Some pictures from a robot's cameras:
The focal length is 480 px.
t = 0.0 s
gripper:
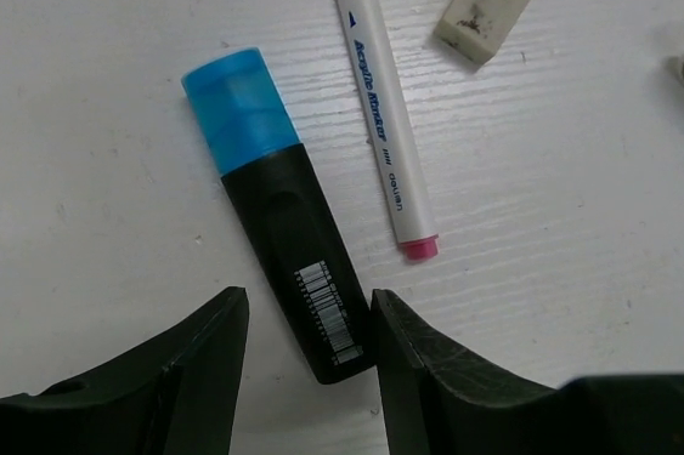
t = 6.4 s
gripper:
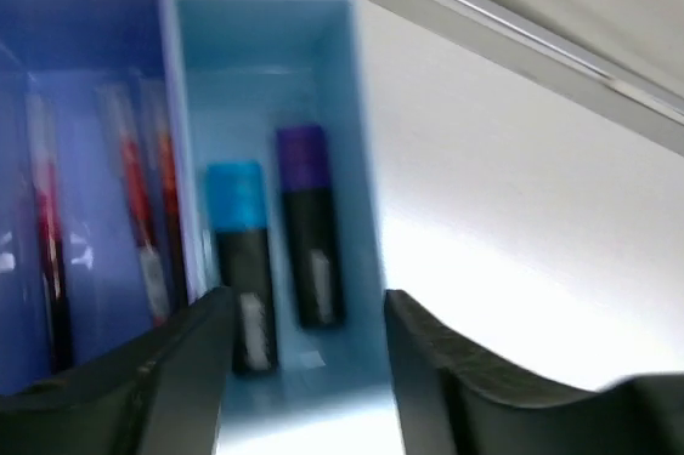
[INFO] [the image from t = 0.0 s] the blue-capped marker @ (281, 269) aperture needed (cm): 2.7
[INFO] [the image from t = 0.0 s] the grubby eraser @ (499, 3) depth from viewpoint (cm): 14.7
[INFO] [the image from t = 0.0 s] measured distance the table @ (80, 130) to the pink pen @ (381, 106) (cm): 9.7
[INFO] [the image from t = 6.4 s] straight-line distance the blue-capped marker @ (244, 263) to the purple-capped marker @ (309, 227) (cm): 3.7
